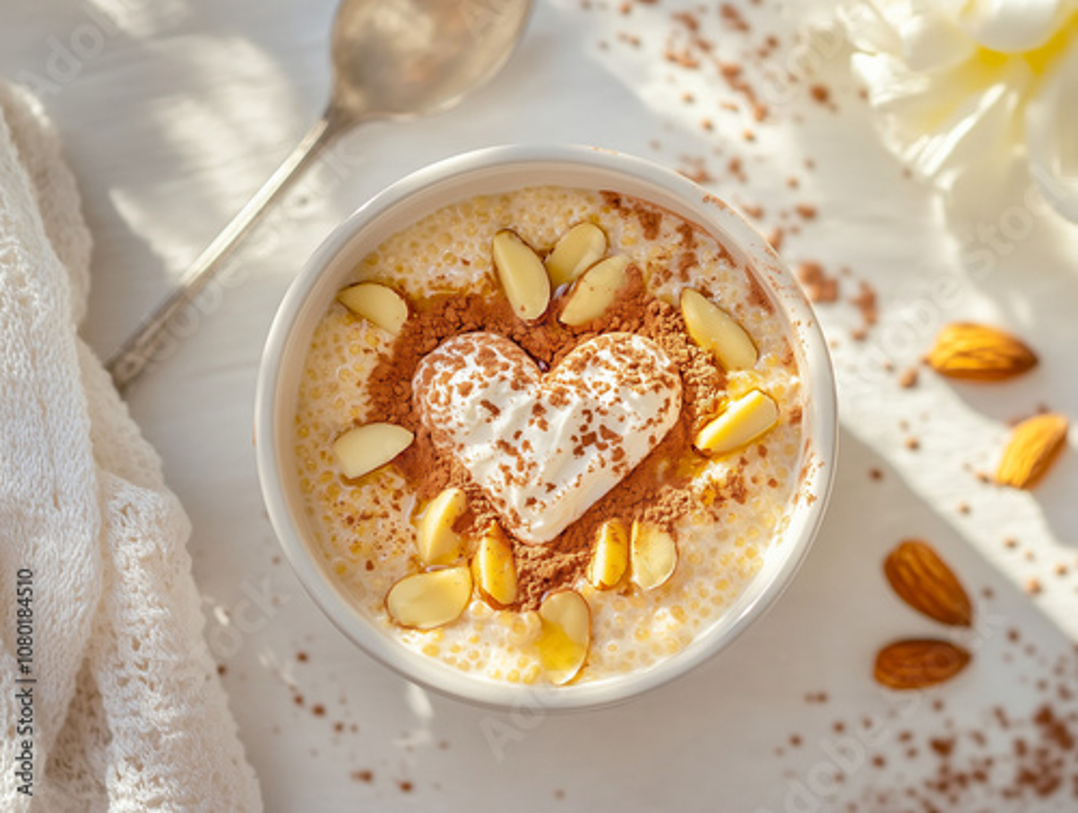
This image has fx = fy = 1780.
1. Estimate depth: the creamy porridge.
14.5 inches
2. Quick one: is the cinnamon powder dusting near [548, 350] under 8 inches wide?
yep
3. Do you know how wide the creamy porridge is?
4.2 inches
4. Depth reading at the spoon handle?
16.1 inches
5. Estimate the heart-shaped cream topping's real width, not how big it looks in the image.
2.1 inches
